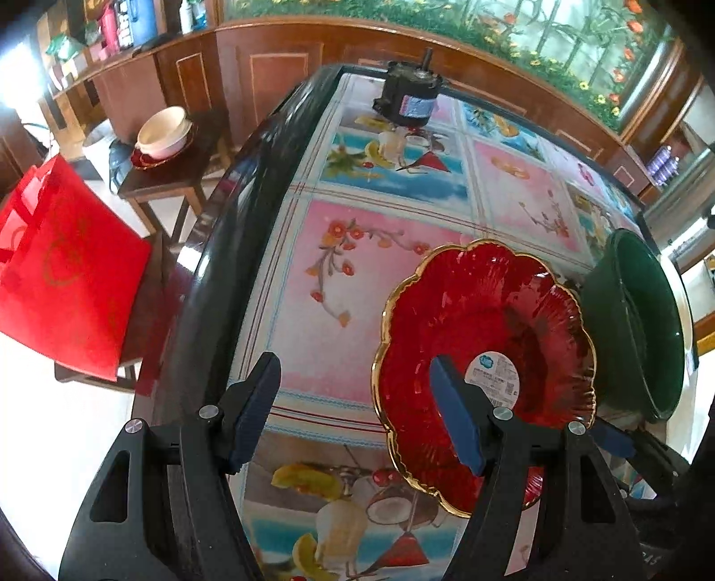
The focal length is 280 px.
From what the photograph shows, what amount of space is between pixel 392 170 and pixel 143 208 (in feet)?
2.405

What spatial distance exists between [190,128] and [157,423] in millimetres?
717

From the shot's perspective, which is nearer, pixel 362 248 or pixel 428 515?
pixel 428 515

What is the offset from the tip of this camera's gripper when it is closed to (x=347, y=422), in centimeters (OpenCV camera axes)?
(-0.3, 3.2, 0.0)

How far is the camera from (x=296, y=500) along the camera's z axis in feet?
0.359

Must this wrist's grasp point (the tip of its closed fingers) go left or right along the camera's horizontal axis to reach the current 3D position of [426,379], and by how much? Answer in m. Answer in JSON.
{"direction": "right", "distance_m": 0.039}

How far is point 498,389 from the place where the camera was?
0.146 m

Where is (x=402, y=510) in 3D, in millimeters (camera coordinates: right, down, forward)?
(26, 117, 112)

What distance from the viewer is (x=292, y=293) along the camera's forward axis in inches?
6.12

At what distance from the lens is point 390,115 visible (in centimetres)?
23.7

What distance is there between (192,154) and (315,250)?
63.1cm

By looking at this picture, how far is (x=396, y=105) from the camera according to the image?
224 millimetres

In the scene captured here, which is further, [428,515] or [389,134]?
[389,134]

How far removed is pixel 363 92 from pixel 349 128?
91mm

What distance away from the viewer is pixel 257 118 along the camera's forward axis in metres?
0.959

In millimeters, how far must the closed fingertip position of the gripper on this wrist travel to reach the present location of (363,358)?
16

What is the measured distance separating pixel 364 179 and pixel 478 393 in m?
0.170

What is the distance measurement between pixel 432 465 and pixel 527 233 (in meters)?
0.201

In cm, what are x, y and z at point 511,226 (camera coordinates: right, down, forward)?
(13.4, -5.7, 20.4)

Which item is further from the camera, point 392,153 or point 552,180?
point 552,180

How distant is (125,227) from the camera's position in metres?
0.331

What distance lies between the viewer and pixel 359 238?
176 millimetres

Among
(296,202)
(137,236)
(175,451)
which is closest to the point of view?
(175,451)

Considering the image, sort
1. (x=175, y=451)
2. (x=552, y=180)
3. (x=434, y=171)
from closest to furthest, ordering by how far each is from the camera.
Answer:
(x=175, y=451) → (x=434, y=171) → (x=552, y=180)

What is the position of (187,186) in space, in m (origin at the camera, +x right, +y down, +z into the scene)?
(-0.392, -0.250, 0.531)

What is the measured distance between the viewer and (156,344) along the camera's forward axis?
5.17 inches

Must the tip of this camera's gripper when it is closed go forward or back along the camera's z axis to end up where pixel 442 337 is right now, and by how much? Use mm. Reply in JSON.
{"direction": "forward", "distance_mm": 20}
